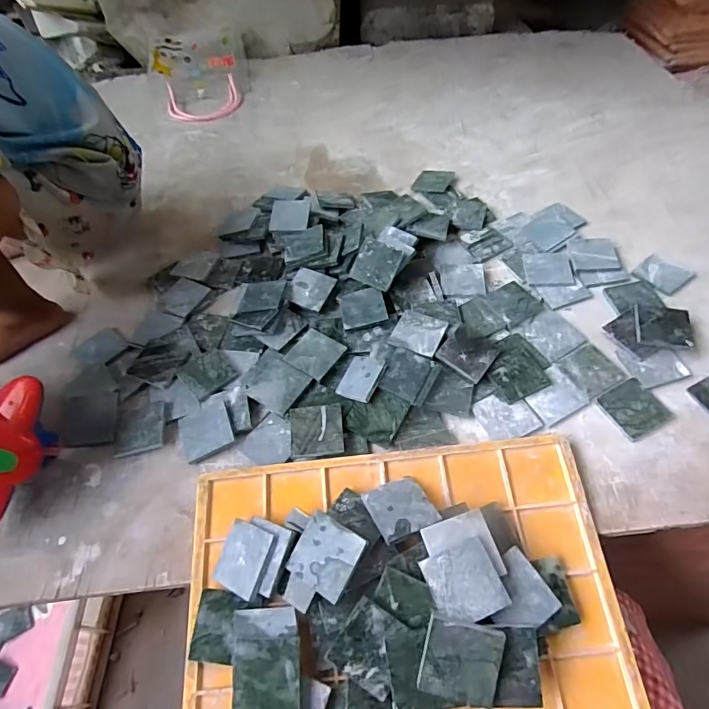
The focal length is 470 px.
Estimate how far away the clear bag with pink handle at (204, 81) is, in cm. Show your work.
Edges: (148, 69), (248, 69)
True size ~ 17.9 cm
Size in pixels = 248 - 148 = 100 px
Depth = focal length * true size / size in pixels = 470 * 17.9 / 100 = 84.1 cm
